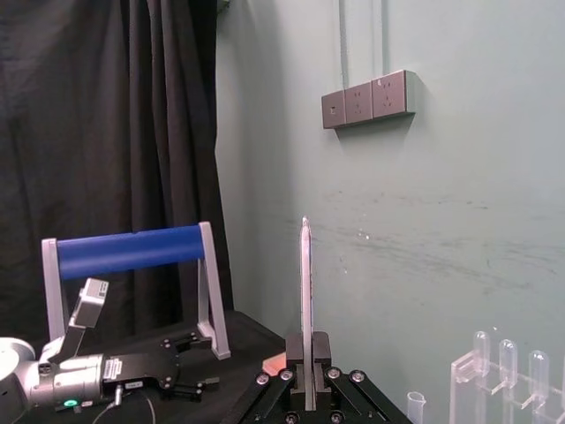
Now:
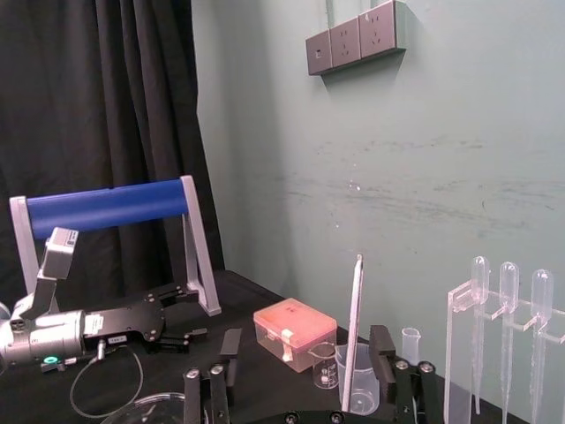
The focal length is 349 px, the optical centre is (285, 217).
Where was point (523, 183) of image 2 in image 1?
[526, 245]
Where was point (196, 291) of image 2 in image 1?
[209, 339]
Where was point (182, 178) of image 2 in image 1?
[200, 225]
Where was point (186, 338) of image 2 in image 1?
[199, 387]
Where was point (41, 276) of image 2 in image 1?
[72, 324]
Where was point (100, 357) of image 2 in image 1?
[117, 402]
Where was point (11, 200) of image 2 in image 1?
[43, 241]
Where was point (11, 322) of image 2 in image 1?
[39, 366]
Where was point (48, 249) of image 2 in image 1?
[82, 300]
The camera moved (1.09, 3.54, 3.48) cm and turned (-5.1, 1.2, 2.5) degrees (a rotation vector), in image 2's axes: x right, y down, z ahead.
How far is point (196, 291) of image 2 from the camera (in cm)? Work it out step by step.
Same point in image 1: (209, 339)
Lens distortion: small
Without the rotation = (209, 339) rotated by (5.1, -1.2, -2.5) degrees = (208, 309)
Parallax in y = 309 − 291 = 18 px
Pixels from centre = 309 − 217 = 92 px
Depth = (focal length × move down − pixels from centre × move ahead) / parallax = (349 × 3.54 − 92 × 3.48) / 18 = (1235.46 − 320.16) / 18 = 915.3 / 18 = 50.8 cm
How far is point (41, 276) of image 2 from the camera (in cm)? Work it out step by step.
Same point in image 1: (72, 324)
Lens distortion: small
Without the rotation = (72, 324) rotated by (5.1, -1.2, -2.5) degrees = (71, 301)
Parallax in x = 71 − 41 = 30 px
Pixels from centre = 71 − 285 = -214 px
Depth = (focal length × move right − pixels from centre × move ahead) / parallax = (349 × 1.09 − (-214) × 3.48) / 30 = (380.41 − (-744.72)) / 30 = 1125.13 / 30 = 37.5 cm
